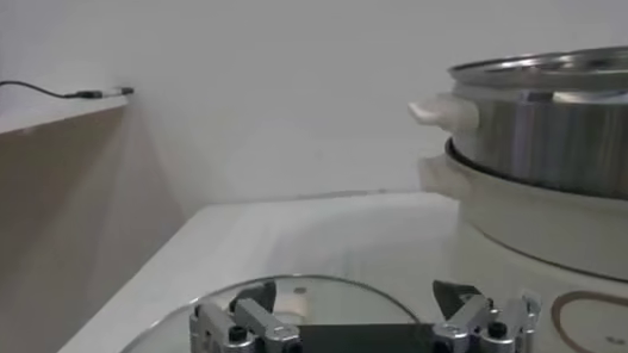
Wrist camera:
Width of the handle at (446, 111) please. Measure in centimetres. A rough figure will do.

Looks like 5 centimetres.

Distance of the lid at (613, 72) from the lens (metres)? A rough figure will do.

Estimated at 0.21 metres.

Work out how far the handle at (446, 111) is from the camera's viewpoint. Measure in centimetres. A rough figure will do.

Maybe 30 centimetres.

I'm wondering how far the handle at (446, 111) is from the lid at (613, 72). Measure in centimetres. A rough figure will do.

About 11 centimetres.

